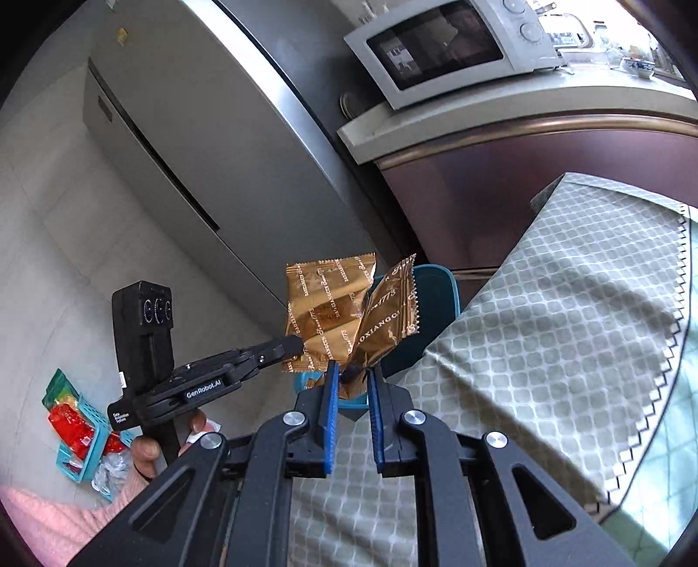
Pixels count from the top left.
Could you tell me how far apart the fridge near (196, 153) and the spot at (224, 116) really are? It may not be in the frame, in which case answer "NOT_FOUND".
=> 17.2 cm
Please identify which of the spot at (290, 322) and the spot at (294, 471) is nearest the camera.
=> The spot at (294, 471)
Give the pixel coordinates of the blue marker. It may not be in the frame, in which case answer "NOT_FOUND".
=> NOT_FOUND
